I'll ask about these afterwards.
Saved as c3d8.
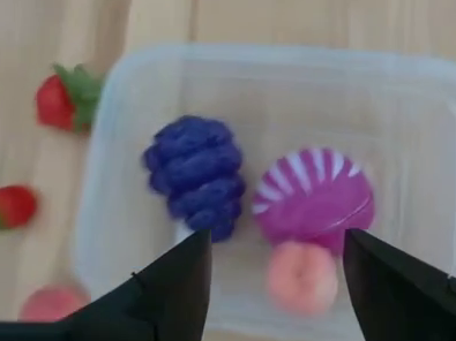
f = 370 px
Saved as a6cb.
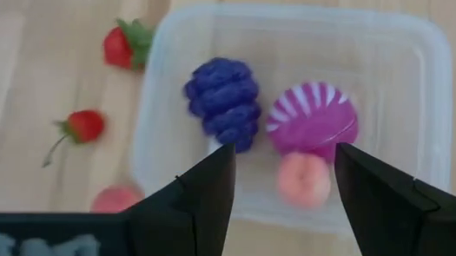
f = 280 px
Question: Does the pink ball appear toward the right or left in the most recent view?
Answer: right

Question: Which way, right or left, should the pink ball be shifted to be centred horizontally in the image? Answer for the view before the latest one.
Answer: left

